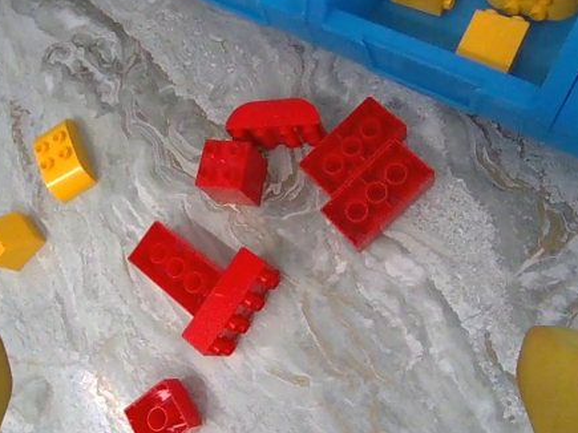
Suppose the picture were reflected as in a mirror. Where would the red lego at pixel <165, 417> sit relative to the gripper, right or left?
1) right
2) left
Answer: 1
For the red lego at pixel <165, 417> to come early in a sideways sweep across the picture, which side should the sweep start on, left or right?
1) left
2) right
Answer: 1
